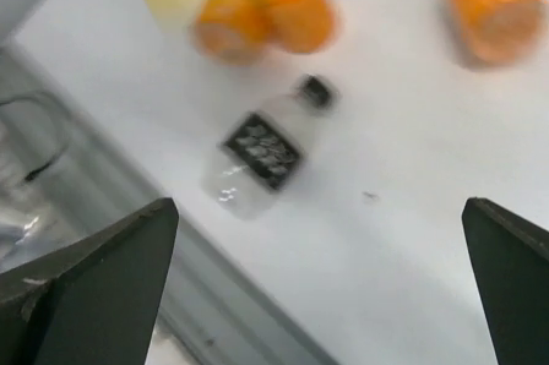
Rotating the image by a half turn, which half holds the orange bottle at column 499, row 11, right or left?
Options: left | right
left
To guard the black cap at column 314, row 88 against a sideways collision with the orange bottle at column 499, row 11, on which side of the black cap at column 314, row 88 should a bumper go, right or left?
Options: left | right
right
